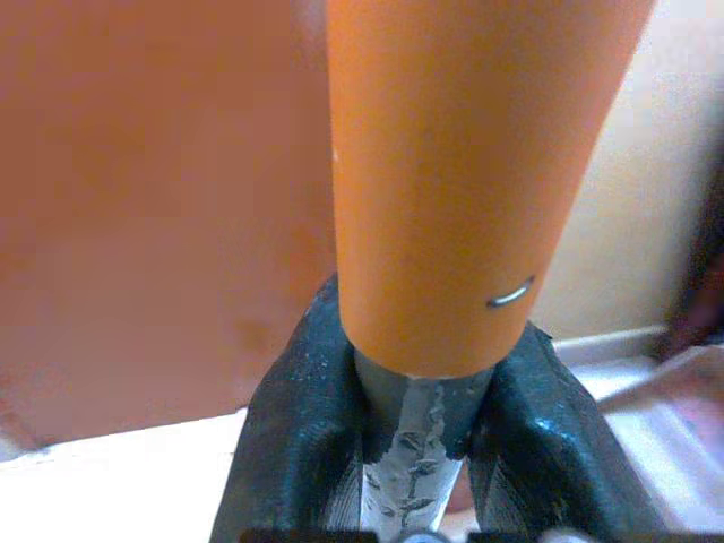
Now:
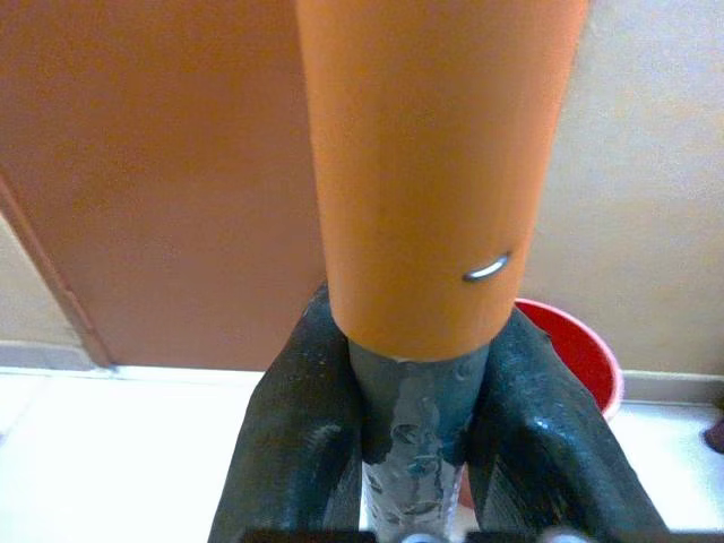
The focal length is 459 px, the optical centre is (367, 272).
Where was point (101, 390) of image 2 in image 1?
[32, 478]
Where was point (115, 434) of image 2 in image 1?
[53, 523]
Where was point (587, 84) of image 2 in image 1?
hidden
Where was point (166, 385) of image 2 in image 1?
[105, 456]
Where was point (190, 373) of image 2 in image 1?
[130, 438]
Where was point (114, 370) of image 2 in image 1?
[45, 452]
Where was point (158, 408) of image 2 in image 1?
[99, 483]
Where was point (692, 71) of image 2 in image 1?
hidden
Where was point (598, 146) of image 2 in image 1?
hidden
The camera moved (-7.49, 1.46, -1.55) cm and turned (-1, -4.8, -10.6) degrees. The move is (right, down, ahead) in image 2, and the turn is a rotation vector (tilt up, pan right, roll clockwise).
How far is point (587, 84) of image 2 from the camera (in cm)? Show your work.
Match in image 1: hidden, so can't triangulate
Estimated depth ≈ 57.0 cm
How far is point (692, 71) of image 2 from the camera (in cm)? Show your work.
Match in image 1: hidden, so can't triangulate
Estimated depth ≈ 55.8 cm
